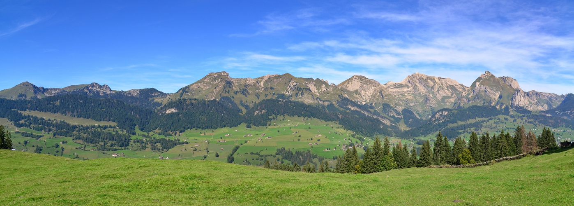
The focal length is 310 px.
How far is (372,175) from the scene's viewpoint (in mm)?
60688

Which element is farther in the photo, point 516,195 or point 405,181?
point 405,181

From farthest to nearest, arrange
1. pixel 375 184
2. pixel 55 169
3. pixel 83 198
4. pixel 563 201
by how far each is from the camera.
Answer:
pixel 55 169, pixel 375 184, pixel 83 198, pixel 563 201

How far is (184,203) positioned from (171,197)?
3094 mm

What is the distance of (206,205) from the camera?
1268 inches

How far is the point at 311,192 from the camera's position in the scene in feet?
127

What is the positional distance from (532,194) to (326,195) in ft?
67.3

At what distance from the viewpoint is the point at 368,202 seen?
109ft

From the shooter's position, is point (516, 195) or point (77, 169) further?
point (77, 169)

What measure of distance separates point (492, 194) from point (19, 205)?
151 feet

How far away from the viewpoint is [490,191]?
3338 cm

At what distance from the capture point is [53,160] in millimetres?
67062

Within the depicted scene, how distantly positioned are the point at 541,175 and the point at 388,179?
64.2 feet

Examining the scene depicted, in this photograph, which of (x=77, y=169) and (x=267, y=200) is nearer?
(x=267, y=200)

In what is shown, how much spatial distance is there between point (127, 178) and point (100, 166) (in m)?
16.4

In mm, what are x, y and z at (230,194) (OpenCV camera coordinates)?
(-6790, 11028, 37562)

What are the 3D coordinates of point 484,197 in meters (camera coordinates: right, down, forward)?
(19.72, 9.43, 31.14)

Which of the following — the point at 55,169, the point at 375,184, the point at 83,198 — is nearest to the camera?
the point at 83,198

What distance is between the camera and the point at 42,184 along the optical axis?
40.0 metres

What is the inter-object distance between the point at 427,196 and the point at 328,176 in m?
25.1

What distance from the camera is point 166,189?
3878 centimetres

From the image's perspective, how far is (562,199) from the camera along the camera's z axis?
27.2 meters

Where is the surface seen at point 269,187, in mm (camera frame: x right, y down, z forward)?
(-2289, 10886, 40344)
